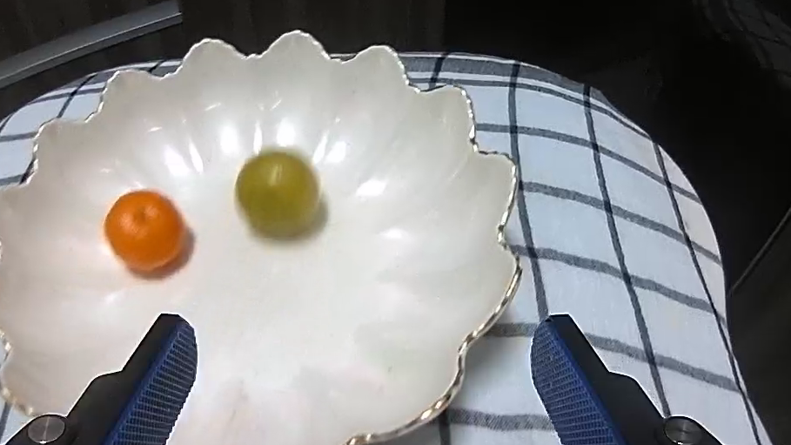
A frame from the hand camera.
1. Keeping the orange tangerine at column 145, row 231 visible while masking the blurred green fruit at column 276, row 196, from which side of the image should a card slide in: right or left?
right
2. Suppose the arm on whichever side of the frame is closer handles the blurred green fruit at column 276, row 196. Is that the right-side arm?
no
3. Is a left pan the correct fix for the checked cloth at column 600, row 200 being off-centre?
no
